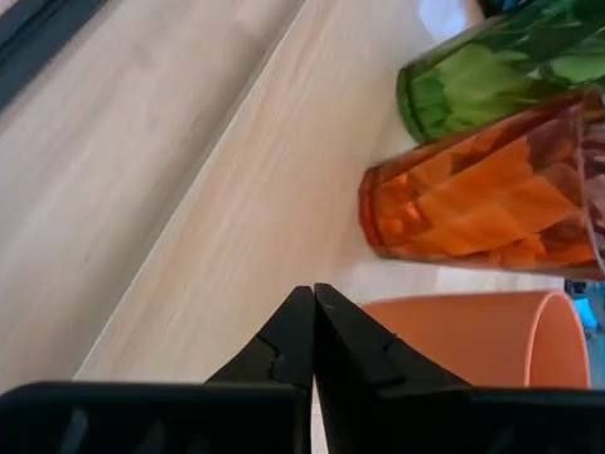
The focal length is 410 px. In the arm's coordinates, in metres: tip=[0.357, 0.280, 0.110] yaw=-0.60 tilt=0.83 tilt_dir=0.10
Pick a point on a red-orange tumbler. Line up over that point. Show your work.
Red-orange tumbler: at (502, 199)
Going straight down, the gripper lands at: (178, 298)
Offset right in the image ~ 0.117 m
Offset up in the image ~ 0.044 m
Image right, in the arm's axes = (cos(yaw), sin(yaw)) = (cos(-0.60), sin(-0.60)) = (0.825, -0.565)
Image up, in the arm's axes = (-sin(yaw), cos(yaw)) = (0.565, 0.825)
Move = offset right * image right + offset up * image up = 0.117 * (0.825, -0.565) + 0.044 * (0.565, 0.825) = (0.121, -0.030) m
Target = tip + move = (0.357, 0.280) + (0.121, -0.030) = (0.478, 0.250) m
Length of the move = sqrt(0.121**2 + (-0.030)**2) = 0.125 m
Lined up before moving (within 0.02 m)? 0.125 >= 0.02, so no
